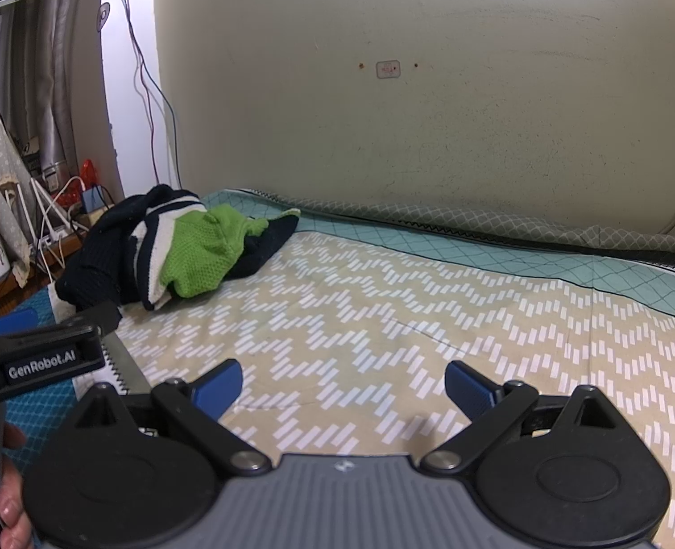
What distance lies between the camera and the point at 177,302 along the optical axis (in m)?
0.29

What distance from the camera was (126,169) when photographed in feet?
2.17

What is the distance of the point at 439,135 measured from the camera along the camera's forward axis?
0.37m

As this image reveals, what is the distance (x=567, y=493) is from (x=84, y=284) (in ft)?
1.16

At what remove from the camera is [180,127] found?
0.67 m

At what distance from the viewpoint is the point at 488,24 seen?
272 mm

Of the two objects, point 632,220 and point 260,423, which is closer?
point 260,423

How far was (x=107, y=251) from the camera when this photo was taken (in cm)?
29.6

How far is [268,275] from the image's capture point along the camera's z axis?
0.34 metres

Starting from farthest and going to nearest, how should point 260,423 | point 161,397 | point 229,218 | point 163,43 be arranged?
1. point 163,43
2. point 229,218
3. point 260,423
4. point 161,397

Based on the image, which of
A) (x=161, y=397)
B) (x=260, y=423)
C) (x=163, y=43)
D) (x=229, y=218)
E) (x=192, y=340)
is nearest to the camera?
(x=161, y=397)

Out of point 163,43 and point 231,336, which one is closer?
point 231,336

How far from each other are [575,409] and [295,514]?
0.241ft

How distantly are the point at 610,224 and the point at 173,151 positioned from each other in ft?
2.88

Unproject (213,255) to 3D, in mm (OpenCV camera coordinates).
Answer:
(-113, -18, 291)

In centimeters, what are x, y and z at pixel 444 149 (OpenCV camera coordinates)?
(12.9, -15.4, 37.4)

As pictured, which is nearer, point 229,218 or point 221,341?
point 221,341

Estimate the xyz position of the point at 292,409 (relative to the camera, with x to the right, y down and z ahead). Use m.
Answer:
(-0.026, 0.076, 0.176)

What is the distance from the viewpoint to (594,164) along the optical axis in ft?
0.96

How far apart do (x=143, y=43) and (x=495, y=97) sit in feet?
2.60

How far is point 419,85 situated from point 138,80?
0.68 meters

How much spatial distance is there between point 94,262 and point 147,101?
1.937 feet

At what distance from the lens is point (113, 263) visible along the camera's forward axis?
0.30 meters
